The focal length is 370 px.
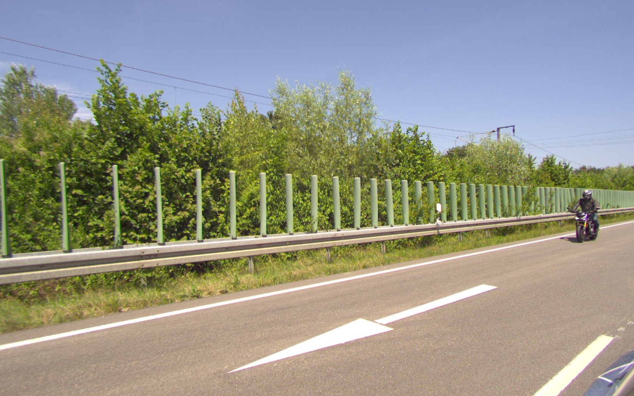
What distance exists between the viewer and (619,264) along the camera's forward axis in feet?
27.3

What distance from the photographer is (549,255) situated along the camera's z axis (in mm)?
9504

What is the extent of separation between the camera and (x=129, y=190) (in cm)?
752

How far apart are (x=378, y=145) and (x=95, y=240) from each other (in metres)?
10.3

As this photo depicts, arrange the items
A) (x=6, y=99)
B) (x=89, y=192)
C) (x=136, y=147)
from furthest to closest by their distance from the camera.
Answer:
(x=6, y=99)
(x=136, y=147)
(x=89, y=192)

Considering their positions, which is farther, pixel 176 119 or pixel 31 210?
pixel 176 119

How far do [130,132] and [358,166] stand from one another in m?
7.44

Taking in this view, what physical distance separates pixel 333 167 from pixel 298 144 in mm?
1858

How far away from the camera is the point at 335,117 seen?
1239 centimetres

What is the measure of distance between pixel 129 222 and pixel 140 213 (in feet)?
0.91

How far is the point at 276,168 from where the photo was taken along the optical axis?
11.0 metres

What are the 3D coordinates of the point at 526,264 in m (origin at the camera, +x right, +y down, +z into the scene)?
(4.62, 1.41, 8.33)

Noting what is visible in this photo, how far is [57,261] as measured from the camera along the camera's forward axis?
191 inches

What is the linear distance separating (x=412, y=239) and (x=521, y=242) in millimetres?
3887

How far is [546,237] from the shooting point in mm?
13654

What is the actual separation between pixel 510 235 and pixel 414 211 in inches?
192

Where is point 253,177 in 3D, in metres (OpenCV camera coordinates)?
(-1.88, -0.58, 11.01)

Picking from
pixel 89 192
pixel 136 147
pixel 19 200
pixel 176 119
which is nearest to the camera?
pixel 19 200

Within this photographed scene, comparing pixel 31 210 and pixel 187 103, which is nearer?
pixel 31 210

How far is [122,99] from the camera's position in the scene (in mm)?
8331

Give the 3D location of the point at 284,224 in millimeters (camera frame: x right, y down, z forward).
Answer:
(-928, 722, 10533)

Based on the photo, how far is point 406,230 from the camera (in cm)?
997

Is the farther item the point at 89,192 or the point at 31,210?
the point at 89,192
